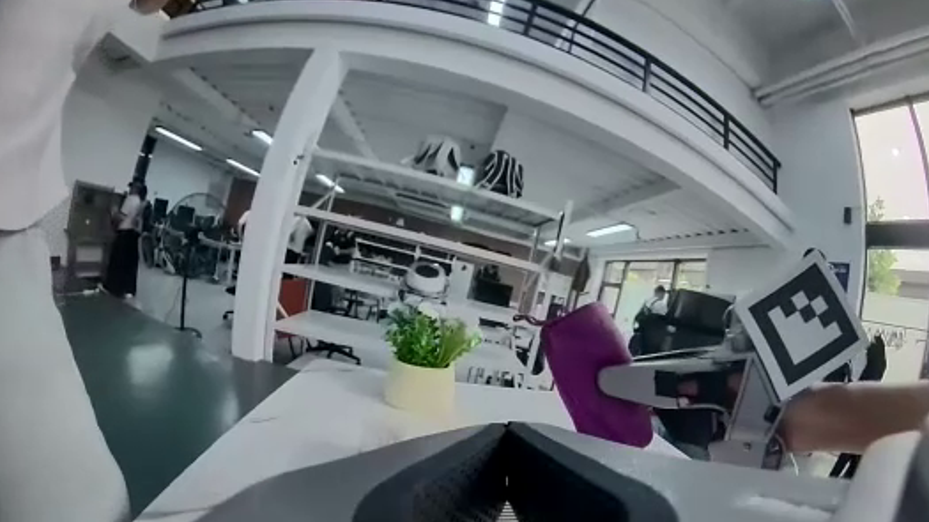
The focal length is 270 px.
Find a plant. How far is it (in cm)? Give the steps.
Location: (422, 340)
Edges: (386, 336), (478, 336)
Span in the image = 478 - 386 = 92 px
Physical span ≈ 15.5 cm
Distance from the camera = focal length · physical span / span in the image = 270 · 15.5 / 92 = 45.5 cm
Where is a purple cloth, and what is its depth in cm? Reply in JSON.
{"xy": [583, 342], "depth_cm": 22.6}
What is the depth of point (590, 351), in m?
0.222
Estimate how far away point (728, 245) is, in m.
3.306
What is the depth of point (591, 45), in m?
1.997
